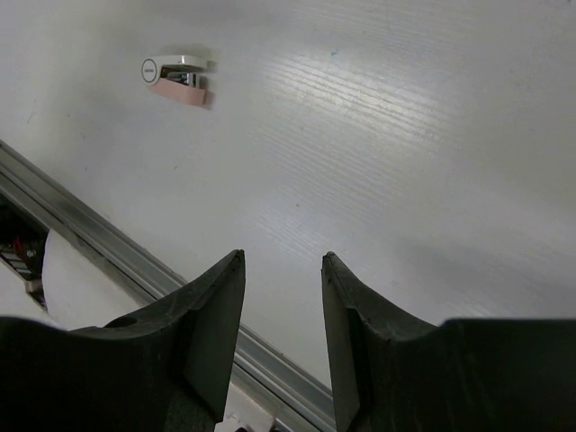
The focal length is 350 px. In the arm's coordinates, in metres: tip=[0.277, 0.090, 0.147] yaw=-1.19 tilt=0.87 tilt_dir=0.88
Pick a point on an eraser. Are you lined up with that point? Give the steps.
Eraser: at (176, 77)
Spot straight below the gripper: (377, 218)
Offset right in the image ≈ -0.182 m
Offset up in the image ≈ 0.119 m
Image right, in the arm's axes = (cos(yaw), sin(yaw)) = (cos(-1.19), sin(-1.19)) = (0.372, -0.928)
Image up, in the arm's axes = (-sin(yaw), cos(yaw)) = (0.928, 0.372)
Move = offset right × image right + offset up × image up = -0.182 × (0.372, -0.928) + 0.119 × (0.928, 0.372) = (0.043, 0.213) m
New position = tip + move = (0.277, 0.090) + (0.043, 0.213) = (0.320, 0.303) m
Length of the move = √(0.043² + 0.213²) = 0.217 m
Lined up (within 0.02 m)? 0.217 ≥ 0.02, so no
